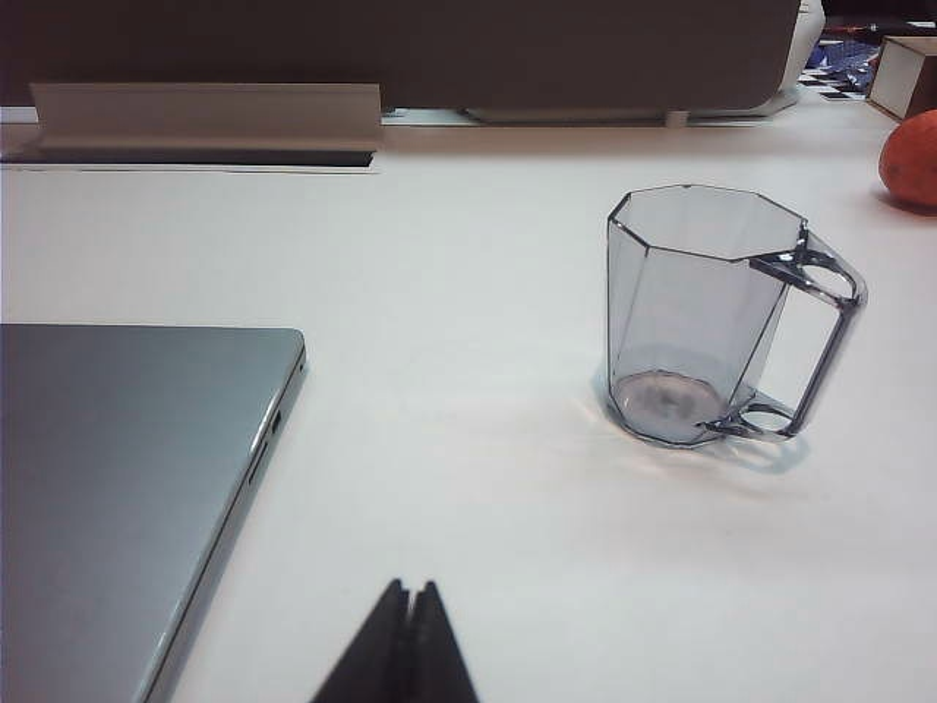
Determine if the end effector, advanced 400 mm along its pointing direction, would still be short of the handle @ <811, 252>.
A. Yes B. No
B
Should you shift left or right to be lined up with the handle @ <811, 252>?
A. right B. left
A
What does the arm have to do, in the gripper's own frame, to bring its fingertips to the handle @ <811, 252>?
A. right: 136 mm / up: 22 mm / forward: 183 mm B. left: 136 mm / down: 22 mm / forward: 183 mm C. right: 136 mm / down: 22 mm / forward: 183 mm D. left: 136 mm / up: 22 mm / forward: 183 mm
C
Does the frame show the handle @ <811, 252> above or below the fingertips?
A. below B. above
B
